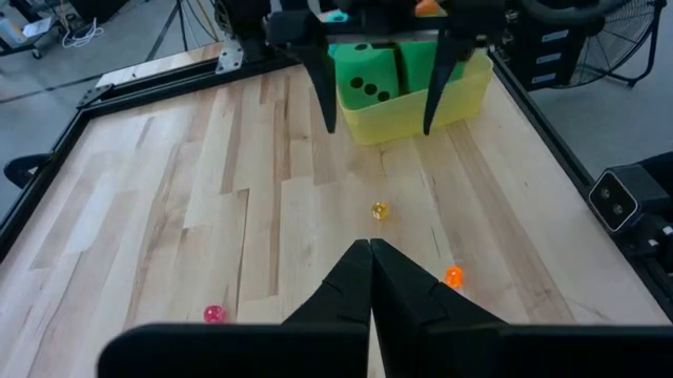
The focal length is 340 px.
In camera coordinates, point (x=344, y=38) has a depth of 0.29 m.
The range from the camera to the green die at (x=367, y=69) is 0.42 m.
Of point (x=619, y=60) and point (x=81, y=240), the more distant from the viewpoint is point (x=619, y=60).
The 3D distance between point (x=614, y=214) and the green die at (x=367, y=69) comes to 0.30 m.
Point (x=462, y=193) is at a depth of 0.37 m.
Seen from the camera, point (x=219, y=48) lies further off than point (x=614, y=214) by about 0.42 m.
